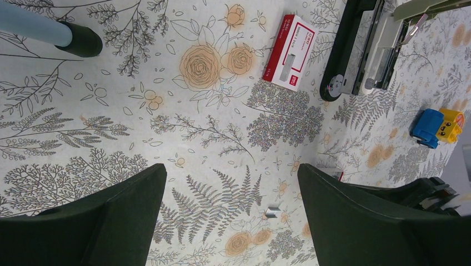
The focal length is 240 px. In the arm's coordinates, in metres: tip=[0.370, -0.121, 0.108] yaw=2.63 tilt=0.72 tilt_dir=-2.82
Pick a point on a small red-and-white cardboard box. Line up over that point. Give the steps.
Small red-and-white cardboard box: at (295, 40)
Where the gripper would land: (183, 124)
Gap right in the picture ≈ 0.114 m
Gap up in the picture ≈ 0.075 m
Picture right, in the arm's axes = (cos(yaw), sin(yaw)) = (cos(2.63), sin(2.63)) = (-0.872, 0.490)
Picture up, in the arm's axes = (-sin(yaw), cos(yaw)) = (-0.490, -0.872)
Move = gap right × picture right + gap up × picture up = 0.114 × (-0.872, 0.490) + 0.075 × (-0.490, -0.872) = (-0.136, -0.010) m
Target = tip + move = (0.370, -0.121) + (-0.136, -0.010) = (0.234, -0.131) m
Distance to move = √((-0.136)² + (-0.010)²) = 0.136 m
Lined up to begin with (within 0.02 m)? 0.136 ≥ 0.02, so no
